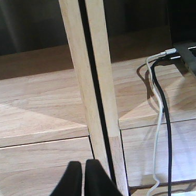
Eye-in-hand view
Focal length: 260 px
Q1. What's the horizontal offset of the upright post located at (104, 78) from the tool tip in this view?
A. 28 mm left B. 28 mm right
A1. B

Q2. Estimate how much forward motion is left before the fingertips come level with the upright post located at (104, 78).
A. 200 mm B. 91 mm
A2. A

